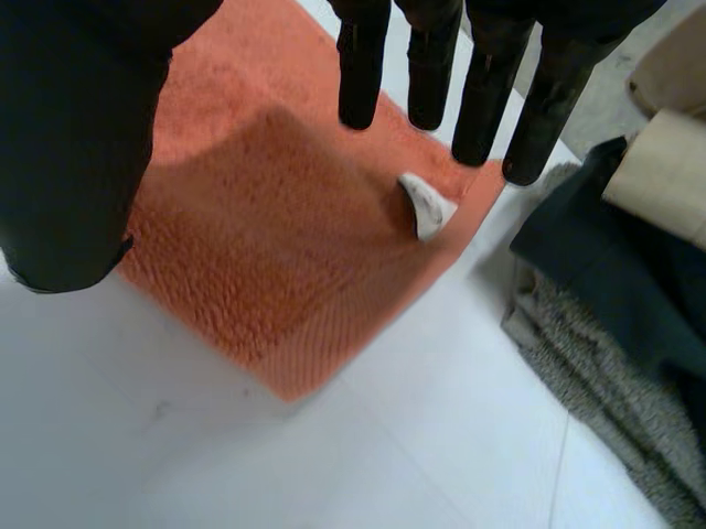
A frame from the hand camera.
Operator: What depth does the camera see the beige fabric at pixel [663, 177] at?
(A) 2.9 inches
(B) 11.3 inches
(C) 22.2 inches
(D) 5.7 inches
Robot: (D)
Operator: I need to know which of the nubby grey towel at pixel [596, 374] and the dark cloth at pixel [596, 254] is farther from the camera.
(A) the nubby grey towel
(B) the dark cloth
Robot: (A)
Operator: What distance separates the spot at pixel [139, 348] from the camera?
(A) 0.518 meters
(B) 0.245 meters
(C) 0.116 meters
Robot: (C)
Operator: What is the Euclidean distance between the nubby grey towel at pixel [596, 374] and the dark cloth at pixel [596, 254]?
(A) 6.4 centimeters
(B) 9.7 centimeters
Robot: (A)
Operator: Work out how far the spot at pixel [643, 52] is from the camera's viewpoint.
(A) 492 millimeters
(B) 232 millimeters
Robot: (A)
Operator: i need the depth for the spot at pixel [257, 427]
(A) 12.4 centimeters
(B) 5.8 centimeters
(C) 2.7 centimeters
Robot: (A)
